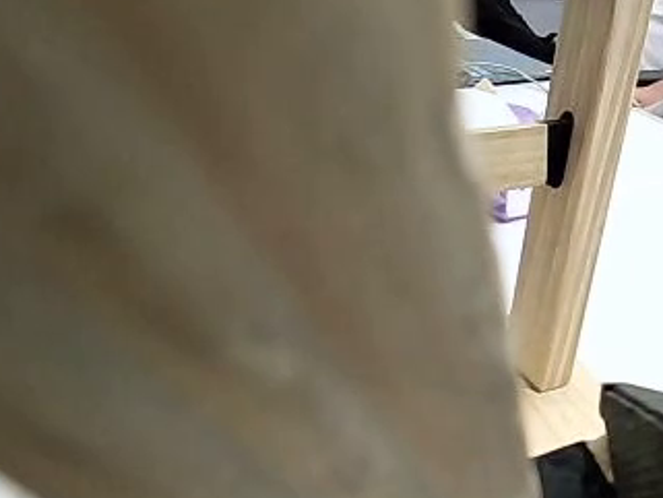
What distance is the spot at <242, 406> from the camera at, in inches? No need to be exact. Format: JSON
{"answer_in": 2}
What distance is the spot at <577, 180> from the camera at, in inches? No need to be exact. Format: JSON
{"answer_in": 10}
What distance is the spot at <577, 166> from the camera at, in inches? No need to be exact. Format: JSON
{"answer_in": 10}
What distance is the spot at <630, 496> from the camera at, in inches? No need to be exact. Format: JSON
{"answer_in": 3}
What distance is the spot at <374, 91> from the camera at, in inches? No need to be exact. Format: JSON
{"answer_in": 2}
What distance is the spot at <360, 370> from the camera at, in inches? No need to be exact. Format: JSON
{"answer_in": 2}
